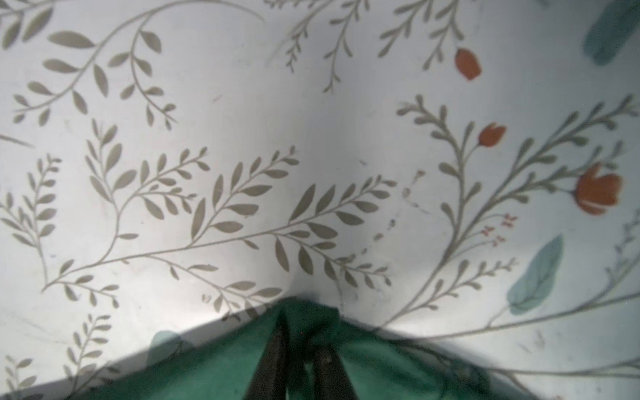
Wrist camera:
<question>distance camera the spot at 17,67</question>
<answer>7.4cm</answer>
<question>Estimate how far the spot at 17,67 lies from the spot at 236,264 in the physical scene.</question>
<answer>9.7cm</answer>
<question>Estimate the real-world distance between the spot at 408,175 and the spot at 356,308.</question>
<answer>5.1cm</answer>
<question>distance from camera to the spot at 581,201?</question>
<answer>9.3cm</answer>
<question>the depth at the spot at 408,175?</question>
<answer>8.8cm</answer>
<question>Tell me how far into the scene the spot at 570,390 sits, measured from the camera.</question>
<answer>10.8cm</answer>
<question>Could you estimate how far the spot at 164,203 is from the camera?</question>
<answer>8.5cm</answer>
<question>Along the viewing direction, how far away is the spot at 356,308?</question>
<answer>9.7cm</answer>
